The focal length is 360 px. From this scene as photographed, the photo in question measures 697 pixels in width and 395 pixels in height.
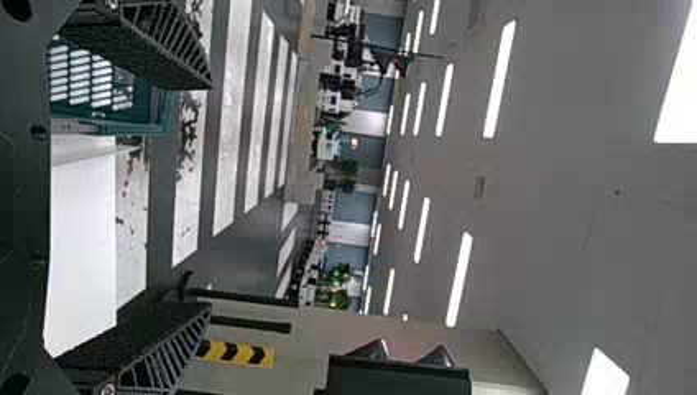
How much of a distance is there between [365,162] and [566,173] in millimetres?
10714

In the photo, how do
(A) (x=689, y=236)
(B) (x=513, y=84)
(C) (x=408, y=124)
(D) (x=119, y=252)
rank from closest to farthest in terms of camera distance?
(A) (x=689, y=236) → (D) (x=119, y=252) → (B) (x=513, y=84) → (C) (x=408, y=124)

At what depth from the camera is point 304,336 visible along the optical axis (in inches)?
107.60

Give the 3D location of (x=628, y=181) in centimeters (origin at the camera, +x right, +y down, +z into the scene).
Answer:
(156.6, -7.8, 197.5)

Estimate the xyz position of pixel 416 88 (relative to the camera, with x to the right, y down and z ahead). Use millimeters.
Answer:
(1733, -2751, 9081)

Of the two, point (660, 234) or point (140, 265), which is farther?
point (140, 265)

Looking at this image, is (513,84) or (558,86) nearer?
(558,86)

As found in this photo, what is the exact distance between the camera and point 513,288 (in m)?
3.052

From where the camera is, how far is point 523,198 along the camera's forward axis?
3.106 meters

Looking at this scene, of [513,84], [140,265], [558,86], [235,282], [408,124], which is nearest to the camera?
[140,265]

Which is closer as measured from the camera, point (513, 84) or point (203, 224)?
point (203, 224)

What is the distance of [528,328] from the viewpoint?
2.747 meters

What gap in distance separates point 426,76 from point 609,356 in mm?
7129

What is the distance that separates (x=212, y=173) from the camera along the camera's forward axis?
300.8 cm

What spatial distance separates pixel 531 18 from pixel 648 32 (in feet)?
5.430

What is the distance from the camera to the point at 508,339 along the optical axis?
9.892 feet

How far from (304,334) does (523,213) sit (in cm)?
209.3

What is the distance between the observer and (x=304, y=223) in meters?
10.720

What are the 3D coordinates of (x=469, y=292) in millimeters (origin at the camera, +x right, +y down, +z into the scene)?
(1355, 1083, 3997)

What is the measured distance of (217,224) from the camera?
3.295 meters

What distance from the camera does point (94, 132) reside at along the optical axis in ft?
1.071

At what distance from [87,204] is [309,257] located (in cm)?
1047.3

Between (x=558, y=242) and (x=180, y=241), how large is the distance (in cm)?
270.8
